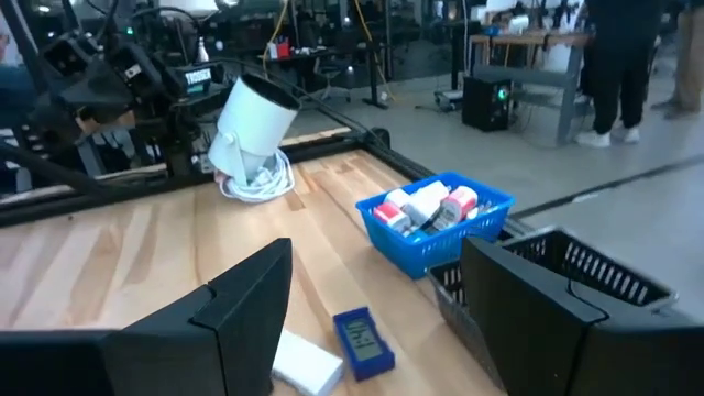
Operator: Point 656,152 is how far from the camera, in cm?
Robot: The camera is 265.9 centimeters from point 656,152.
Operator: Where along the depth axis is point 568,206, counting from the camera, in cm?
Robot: Close to 209.0 centimeters.
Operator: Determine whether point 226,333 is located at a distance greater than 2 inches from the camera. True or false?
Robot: true
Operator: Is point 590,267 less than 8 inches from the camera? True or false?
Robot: false
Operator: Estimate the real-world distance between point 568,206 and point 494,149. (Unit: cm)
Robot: Just about 107.5 centimeters.
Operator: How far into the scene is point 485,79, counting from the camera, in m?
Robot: 3.459 meters.
